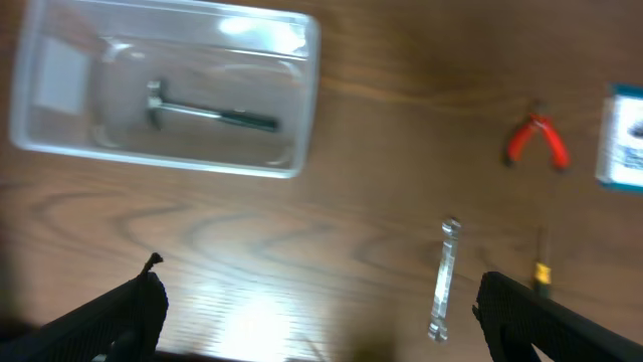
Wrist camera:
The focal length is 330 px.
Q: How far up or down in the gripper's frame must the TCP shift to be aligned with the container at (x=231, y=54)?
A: Shift 41mm up.
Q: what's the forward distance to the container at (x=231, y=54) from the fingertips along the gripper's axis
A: 417mm or so.
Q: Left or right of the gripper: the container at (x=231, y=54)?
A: Left, I think.
